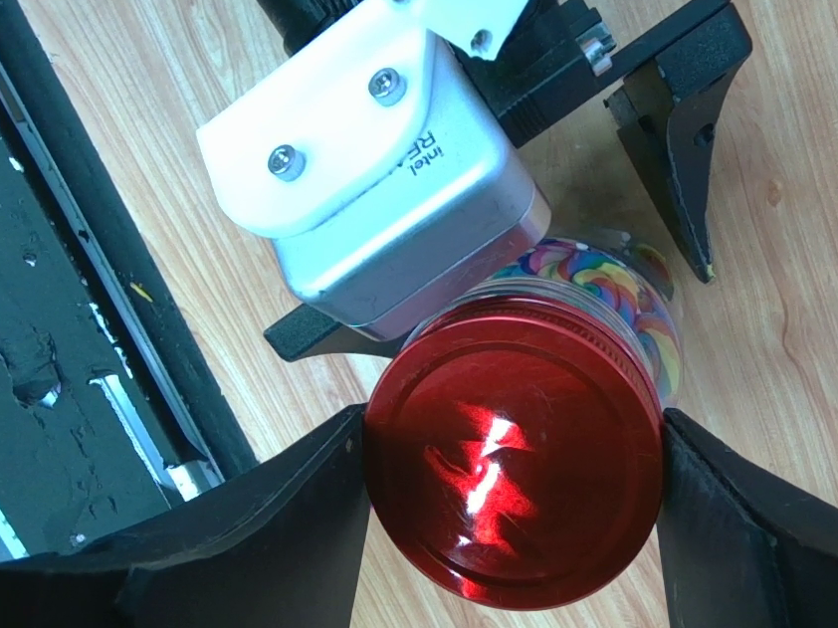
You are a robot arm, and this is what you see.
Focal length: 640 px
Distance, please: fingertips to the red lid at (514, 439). approximately 1.0 inches
